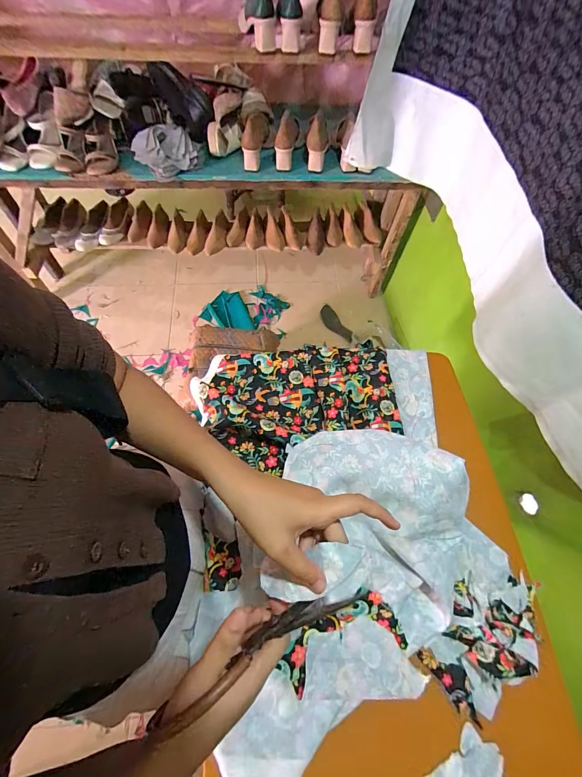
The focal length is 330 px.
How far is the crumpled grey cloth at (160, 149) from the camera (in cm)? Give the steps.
Opposite edges: (130, 147), (199, 147)
Physical size ≈ 21.3 cm
Size in pixels = 199 - 130 = 69 px
Distance = focal length · physical size / size in pixels = 330 · 21.3 / 69 = 101.9 cm
